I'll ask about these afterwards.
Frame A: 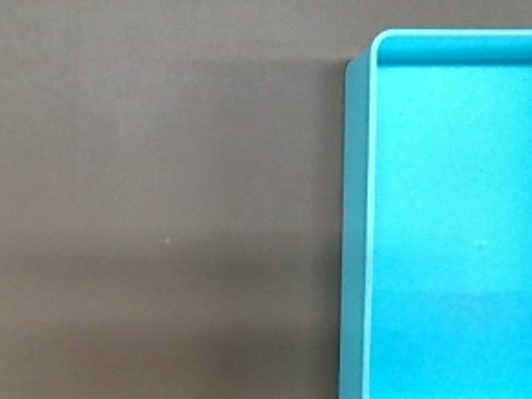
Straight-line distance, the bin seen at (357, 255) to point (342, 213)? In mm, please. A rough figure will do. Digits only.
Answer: 60
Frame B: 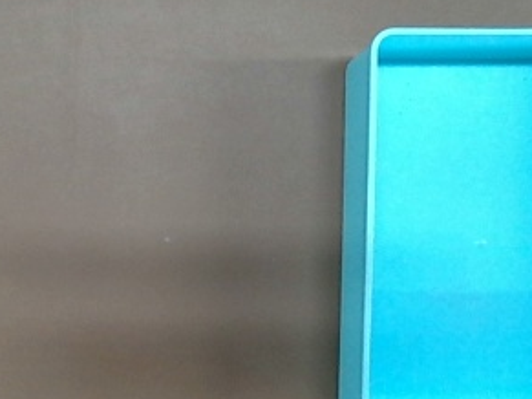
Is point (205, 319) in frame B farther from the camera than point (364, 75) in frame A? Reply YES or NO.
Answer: YES
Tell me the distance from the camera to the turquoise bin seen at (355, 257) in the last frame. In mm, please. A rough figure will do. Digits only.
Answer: 532
